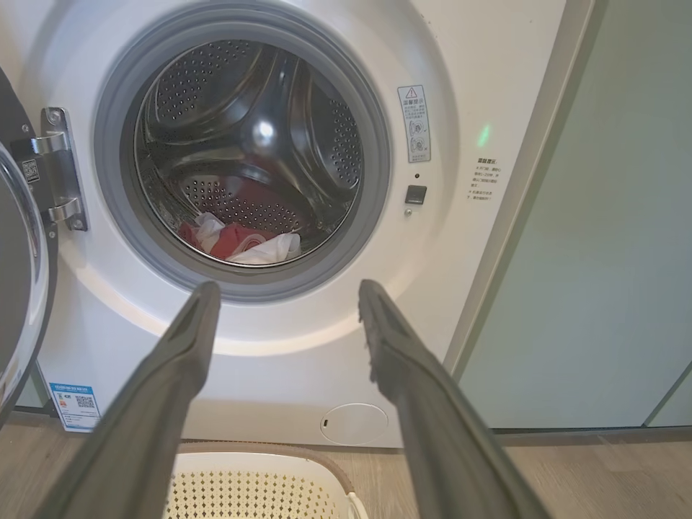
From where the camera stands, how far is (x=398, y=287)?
0.482m

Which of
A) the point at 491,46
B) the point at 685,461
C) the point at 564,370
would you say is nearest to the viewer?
the point at 491,46

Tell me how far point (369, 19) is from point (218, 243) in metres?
0.474

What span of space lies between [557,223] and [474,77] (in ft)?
0.710

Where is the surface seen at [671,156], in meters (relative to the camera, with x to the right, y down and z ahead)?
(0.379, -0.121, 0.444)

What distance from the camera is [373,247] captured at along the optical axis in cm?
46.3

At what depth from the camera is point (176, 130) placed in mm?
642

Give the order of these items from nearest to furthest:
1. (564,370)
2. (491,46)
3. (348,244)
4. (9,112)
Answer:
(9,112), (491,46), (348,244), (564,370)

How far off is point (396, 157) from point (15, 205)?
35.9cm

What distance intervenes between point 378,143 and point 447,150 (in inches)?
3.01

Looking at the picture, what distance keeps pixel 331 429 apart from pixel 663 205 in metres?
0.567

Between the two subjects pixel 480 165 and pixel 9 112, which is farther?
pixel 480 165

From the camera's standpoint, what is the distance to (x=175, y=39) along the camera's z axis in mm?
313

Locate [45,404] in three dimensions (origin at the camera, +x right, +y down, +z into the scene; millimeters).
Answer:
(-497, 243, 530)

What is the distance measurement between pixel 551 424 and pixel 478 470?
2.488 ft

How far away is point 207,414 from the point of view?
0.563 metres

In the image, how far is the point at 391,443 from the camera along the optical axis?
2.118ft

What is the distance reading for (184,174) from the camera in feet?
2.288

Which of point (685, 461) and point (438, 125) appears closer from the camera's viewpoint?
point (438, 125)

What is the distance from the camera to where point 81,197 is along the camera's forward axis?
37.3 centimetres

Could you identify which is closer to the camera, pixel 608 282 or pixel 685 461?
pixel 608 282

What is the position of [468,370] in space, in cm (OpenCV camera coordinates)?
(18.5, 17.0, 57.6)

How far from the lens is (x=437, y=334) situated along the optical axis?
1.713 feet
